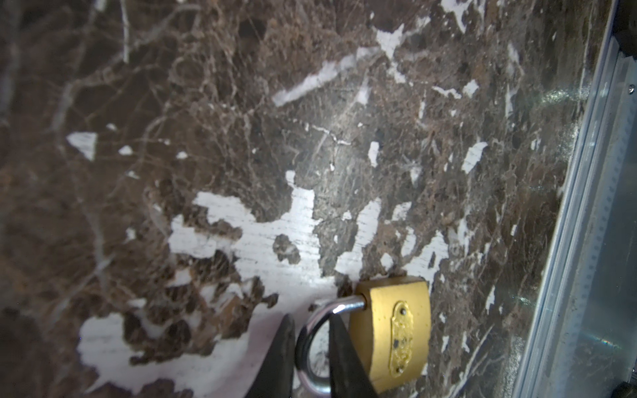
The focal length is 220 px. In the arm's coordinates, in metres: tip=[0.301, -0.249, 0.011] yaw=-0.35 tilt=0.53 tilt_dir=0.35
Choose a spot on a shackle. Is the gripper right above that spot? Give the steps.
Shackle: pixel (341, 306)
Going straight down, the gripper lands at: (306, 326)
Offset right in the picture: about 0.016 m
Offset up in the picture: about 0.005 m
Picture right, in the arm's axes = (cos(yaw), sin(yaw)) = (cos(-0.35), sin(-0.35)) = (0.939, -0.343)
Picture up, in the arm's axes = (-sin(yaw), cos(yaw)) = (0.343, 0.939)
Move = offset right * picture right + offset up * picture up = 0.016 * (0.939, -0.343) + 0.005 * (0.343, 0.939) = (0.017, -0.001) m
Target = tip + move = (0.301, -0.249) + (0.017, -0.001) = (0.318, -0.250) m
Length of the move = sqrt(0.017^2 + (-0.001)^2) = 0.017 m
Lined up (within 0.02 m)? 0.017 < 0.02, so yes
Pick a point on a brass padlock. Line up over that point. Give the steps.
Brass padlock: pixel (396, 331)
Going straight down, the gripper lands at: (306, 326)
Offset right in the picture: about 0.040 m
Offset up in the picture: about -0.008 m
Picture right, in the arm's axes = (cos(yaw), sin(yaw)) = (cos(-0.35), sin(-0.35)) = (0.939, -0.343)
Picture up, in the arm's axes = (-sin(yaw), cos(yaw)) = (0.343, 0.939)
Move = offset right * picture right + offset up * picture up = 0.040 * (0.939, -0.343) + (-0.008) * (0.343, 0.939) = (0.035, -0.021) m
Target = tip + move = (0.301, -0.249) + (0.035, -0.021) = (0.336, -0.270) m
Length of the move = sqrt(0.035^2 + (-0.021)^2) = 0.041 m
Lined up already (within 0.02 m)? 0.041 >= 0.02, so no
